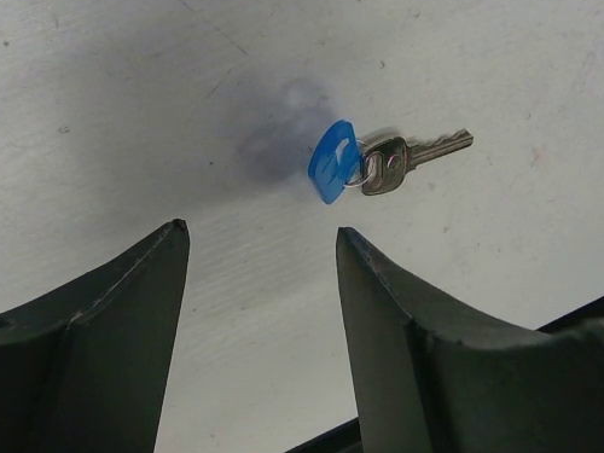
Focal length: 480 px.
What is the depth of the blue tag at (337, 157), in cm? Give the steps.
Real size ~ 2.2 cm
Opposite edges: (317, 188), (353, 133)
Size in pixels = sqrt((353 - 317)**2 + (188 - 133)**2) = 66 px
Depth = focal length * real size / size in pixels = 480 * 2.2 / 66 = 16.0 cm
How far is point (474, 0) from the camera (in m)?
0.170
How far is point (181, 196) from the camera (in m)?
0.172
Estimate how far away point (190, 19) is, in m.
0.145
